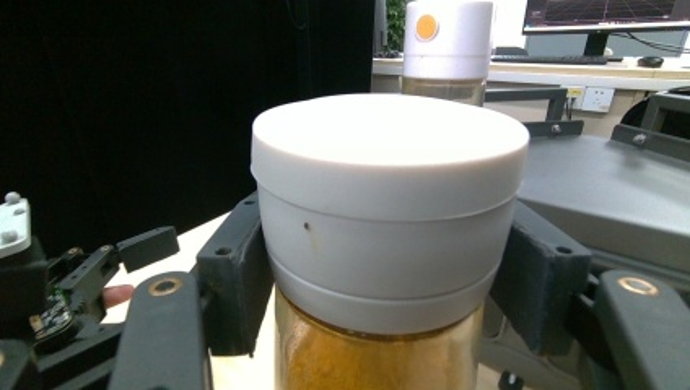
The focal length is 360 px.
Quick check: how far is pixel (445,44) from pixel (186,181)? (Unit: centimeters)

138.4 cm

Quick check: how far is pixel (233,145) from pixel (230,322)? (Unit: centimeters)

159.8 cm

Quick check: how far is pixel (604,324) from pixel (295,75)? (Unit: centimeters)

171.4 cm

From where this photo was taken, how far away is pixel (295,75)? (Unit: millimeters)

1650 mm

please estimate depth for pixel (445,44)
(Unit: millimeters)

221 mm

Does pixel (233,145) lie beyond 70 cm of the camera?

yes

